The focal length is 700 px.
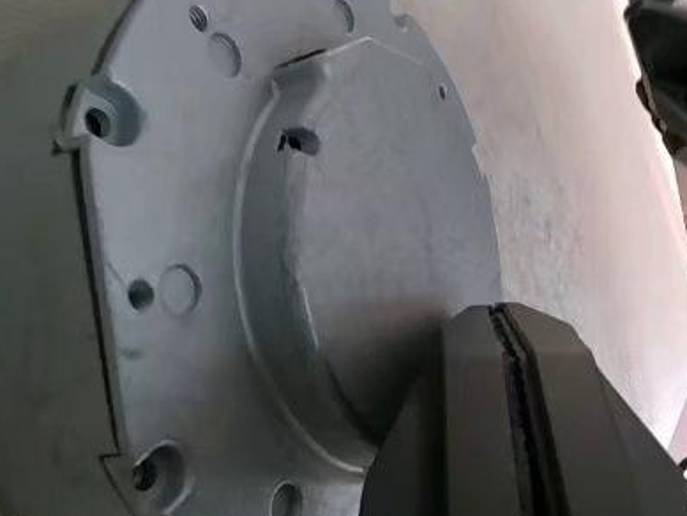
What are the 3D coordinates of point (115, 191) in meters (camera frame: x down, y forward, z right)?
(-0.007, 0.074, -0.023)

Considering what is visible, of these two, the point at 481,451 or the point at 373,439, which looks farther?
the point at 373,439

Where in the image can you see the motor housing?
[6, 313]

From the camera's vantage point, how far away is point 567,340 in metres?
0.083

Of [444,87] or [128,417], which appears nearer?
[128,417]

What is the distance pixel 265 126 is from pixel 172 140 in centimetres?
1.6

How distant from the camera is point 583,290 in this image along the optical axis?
1.076 feet

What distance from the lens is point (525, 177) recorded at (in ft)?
0.961

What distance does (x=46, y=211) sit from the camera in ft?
0.254

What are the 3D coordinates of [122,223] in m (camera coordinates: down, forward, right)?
(-0.004, 0.074, -0.023)

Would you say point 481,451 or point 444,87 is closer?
point 481,451

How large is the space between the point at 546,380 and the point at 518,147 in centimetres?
23.7

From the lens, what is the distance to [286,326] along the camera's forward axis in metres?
0.085

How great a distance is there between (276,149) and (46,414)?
0.041 metres

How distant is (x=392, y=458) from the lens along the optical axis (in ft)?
0.227

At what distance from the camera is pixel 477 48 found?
277 mm

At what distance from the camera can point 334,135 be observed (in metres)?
0.095

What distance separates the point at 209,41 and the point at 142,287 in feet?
0.109
